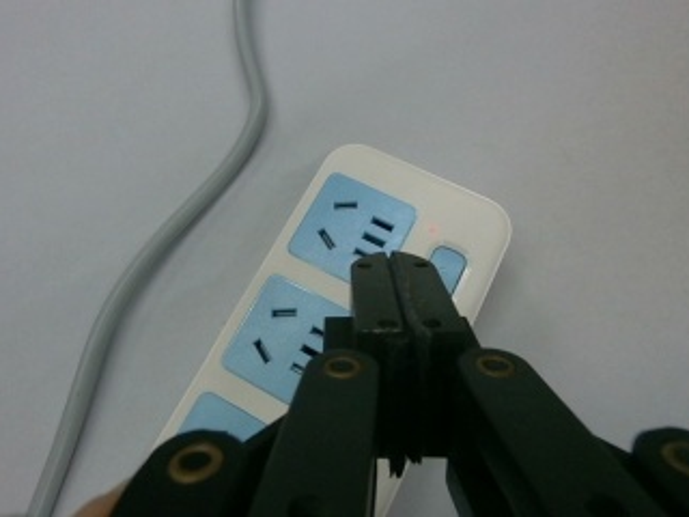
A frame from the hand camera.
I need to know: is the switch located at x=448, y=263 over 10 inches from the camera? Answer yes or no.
no
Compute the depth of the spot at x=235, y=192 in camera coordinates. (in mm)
206 millimeters
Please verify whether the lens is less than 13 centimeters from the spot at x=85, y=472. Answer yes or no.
no
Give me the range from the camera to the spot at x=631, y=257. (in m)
0.186 meters
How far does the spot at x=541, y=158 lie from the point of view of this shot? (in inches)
7.9 inches
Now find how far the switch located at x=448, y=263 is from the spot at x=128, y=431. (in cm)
13.6 centimeters
